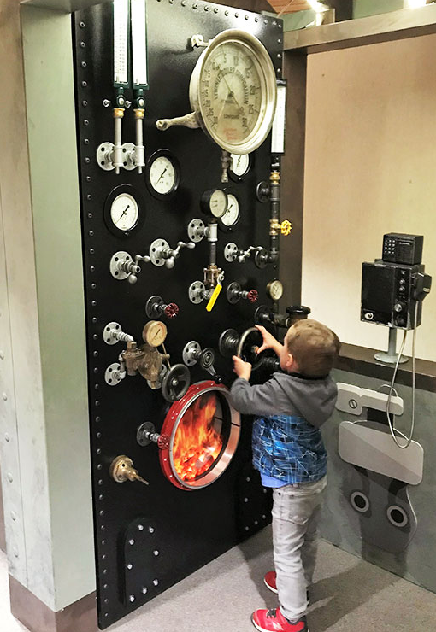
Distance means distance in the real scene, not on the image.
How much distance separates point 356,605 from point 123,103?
1989 mm

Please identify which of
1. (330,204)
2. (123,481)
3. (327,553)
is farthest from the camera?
(330,204)

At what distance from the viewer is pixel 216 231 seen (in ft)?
7.83

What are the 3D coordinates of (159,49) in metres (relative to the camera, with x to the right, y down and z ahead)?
(-0.19, -0.86, 2.12)

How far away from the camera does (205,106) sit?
7.05 feet

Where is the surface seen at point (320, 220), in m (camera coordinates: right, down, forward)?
(0.71, -0.67, 4.57)

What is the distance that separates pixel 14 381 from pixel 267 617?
124cm

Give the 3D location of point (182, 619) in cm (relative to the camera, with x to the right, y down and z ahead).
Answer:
(-13, 112, 238)

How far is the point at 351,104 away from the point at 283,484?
2867 mm

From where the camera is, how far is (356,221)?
435cm

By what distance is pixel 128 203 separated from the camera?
2.12m

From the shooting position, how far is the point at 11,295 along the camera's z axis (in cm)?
207

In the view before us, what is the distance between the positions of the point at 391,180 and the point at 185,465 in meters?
2.46

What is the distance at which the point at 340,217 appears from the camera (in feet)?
14.6

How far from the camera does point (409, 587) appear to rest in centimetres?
257

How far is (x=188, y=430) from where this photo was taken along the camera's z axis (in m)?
2.55

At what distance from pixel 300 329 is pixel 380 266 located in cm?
53

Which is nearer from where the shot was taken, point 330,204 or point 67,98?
point 67,98

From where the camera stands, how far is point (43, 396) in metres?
2.01

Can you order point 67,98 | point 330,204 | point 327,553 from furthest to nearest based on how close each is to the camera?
1. point 330,204
2. point 327,553
3. point 67,98

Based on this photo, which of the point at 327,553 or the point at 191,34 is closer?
the point at 191,34

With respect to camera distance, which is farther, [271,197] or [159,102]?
[271,197]

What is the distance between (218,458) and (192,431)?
0.57 ft
